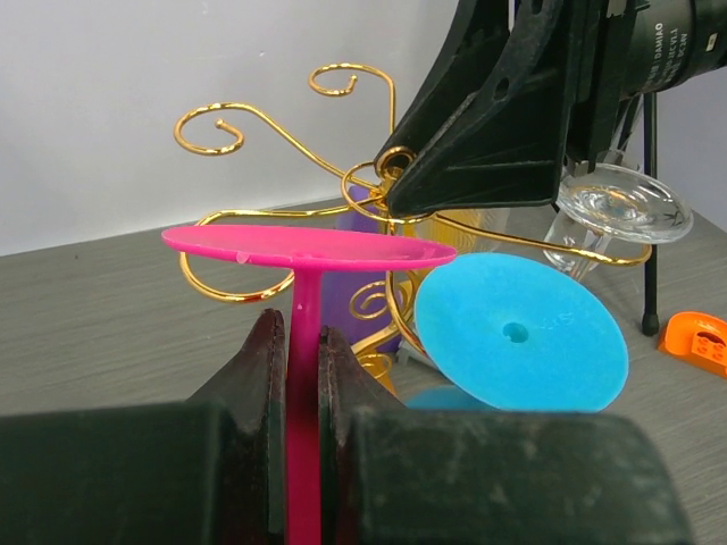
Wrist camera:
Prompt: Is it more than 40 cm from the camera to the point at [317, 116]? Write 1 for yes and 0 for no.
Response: 1

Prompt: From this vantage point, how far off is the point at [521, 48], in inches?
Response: The camera is 7.7 in from the point at [521, 48].

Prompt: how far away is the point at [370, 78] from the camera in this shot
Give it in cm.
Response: It's about 72.5 cm away.

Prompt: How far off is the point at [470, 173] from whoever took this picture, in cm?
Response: Maybe 23.5 cm.

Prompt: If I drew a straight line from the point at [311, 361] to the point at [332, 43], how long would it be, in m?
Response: It comes to 0.643 m.

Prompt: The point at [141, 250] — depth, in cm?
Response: About 67.8 cm from the camera.

